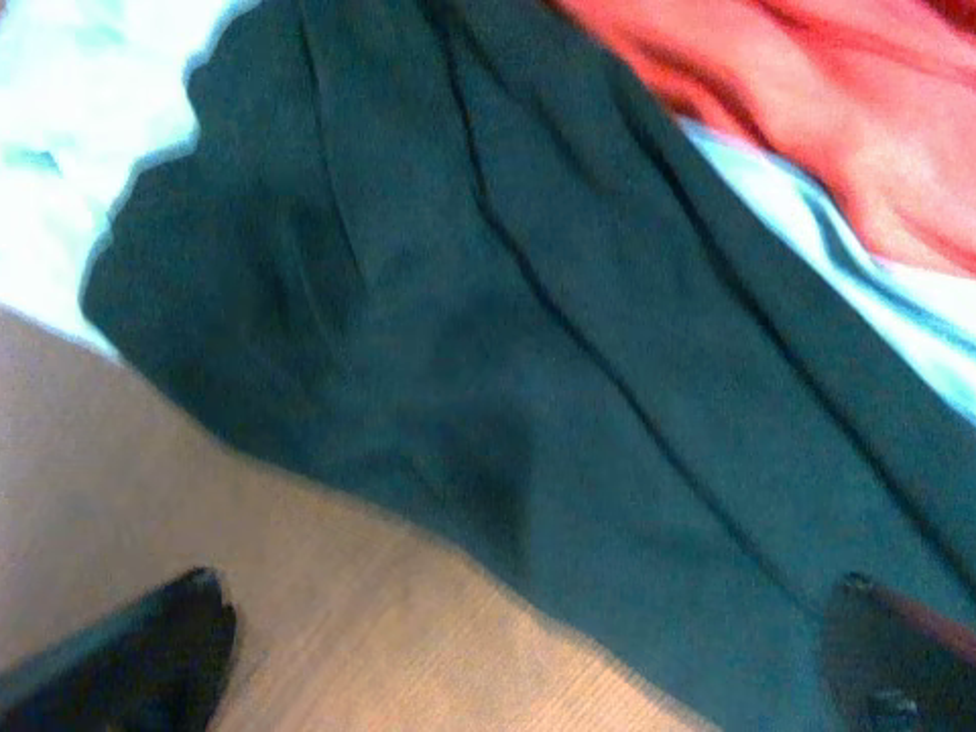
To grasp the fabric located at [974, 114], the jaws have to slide right.
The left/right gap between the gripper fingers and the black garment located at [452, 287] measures 2.5 cm left.
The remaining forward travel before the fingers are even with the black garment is 13.6 cm.
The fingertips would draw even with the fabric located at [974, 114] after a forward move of 11.9 cm.
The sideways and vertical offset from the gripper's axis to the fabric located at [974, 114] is 12.2 cm right and 5.9 cm up.
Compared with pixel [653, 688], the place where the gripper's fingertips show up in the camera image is higher.
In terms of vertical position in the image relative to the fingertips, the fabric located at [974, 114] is further up.
